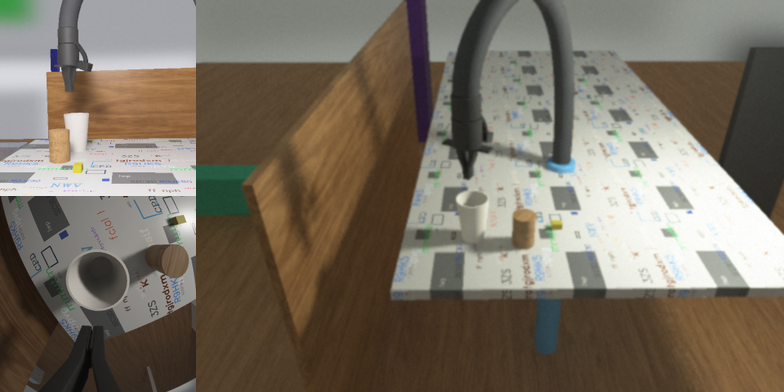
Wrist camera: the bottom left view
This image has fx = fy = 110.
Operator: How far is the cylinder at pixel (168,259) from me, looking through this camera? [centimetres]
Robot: Estimated at 14.3cm.
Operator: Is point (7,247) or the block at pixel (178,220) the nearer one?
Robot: the block at pixel (178,220)
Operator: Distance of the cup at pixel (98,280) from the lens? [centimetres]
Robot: Roughly 23.4cm.
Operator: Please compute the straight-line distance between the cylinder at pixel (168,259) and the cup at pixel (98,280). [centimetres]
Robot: About 14.1cm apart.
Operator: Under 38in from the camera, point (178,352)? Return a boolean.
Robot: False
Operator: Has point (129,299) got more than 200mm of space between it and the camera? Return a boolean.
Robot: True
